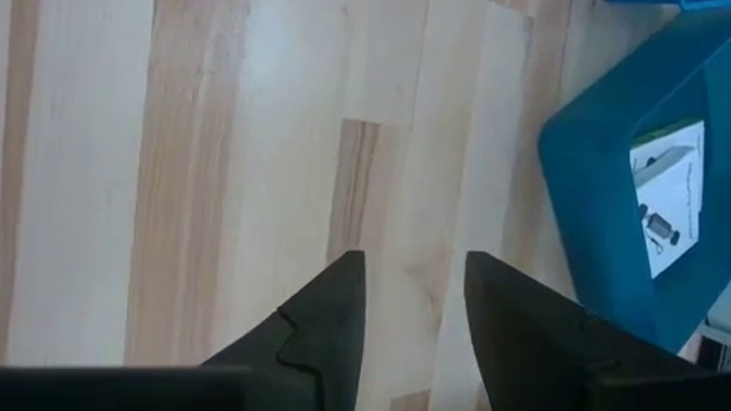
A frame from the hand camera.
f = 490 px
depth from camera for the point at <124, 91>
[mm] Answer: 186mm
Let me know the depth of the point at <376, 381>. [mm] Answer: 284mm
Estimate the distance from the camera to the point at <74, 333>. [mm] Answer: 192mm
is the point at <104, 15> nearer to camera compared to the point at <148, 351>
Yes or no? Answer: Yes
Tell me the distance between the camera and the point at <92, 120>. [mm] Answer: 182mm
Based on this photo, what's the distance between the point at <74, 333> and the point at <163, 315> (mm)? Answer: 33mm
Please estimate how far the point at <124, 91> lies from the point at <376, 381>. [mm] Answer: 201mm
